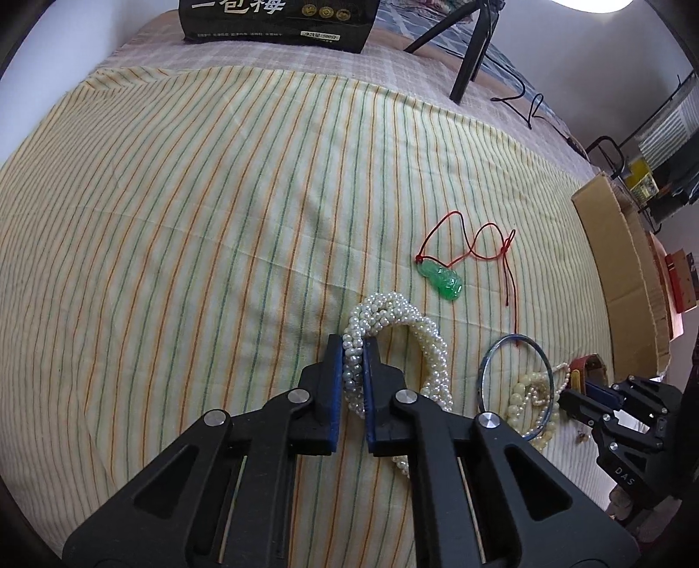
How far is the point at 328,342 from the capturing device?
0.111 meters

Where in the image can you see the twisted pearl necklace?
[396, 345]

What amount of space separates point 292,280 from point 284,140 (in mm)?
94

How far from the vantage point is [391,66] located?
0.815 ft

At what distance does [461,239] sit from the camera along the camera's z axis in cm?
16.3

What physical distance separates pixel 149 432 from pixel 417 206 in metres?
0.192

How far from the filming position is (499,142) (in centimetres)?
23.4

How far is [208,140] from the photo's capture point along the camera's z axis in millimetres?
137

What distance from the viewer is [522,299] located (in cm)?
16.1

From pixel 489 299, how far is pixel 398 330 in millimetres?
68

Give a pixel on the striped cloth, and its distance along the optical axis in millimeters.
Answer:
(174, 218), 115 millimeters

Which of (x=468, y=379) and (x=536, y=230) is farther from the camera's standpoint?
(x=536, y=230)

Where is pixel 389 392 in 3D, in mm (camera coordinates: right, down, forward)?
(13, 39, 83)

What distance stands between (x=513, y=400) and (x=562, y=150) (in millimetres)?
466

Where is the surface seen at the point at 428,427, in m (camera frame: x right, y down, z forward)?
(0.021, 0.041, 0.062)

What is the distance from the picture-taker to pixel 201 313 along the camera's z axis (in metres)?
0.106

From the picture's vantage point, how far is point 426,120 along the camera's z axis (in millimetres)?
210

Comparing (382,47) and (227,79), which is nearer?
(227,79)

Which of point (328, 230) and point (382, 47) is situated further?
point (382, 47)
